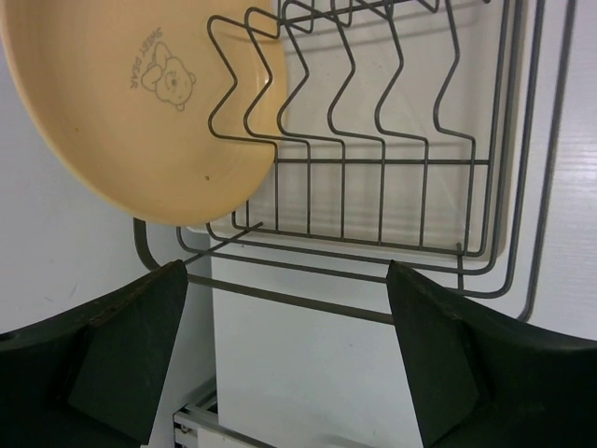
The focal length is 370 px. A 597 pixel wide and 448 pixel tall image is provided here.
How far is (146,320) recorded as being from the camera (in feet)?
0.366

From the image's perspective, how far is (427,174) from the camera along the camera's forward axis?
0.920 ft

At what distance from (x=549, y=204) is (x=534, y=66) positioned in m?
0.097

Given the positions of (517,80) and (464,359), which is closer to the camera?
(464,359)

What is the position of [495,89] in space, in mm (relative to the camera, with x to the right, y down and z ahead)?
(138, -96, 258)

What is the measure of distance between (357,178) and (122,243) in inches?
10.94

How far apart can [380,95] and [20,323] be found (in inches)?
14.81

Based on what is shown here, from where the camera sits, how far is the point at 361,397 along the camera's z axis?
35.0cm

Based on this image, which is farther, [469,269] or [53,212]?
[53,212]

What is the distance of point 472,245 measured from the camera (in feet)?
0.906

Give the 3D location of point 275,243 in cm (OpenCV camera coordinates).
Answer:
(-2.5, 1.8, 34.6)

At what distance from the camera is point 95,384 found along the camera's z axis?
0.276ft

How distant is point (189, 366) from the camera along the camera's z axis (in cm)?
51.1

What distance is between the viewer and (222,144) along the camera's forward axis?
272mm

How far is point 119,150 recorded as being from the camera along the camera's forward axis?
0.211m

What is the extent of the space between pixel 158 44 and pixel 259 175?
0.113 metres

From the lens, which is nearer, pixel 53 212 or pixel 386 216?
pixel 386 216

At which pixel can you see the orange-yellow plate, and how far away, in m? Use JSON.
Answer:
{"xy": [140, 93], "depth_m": 0.221}
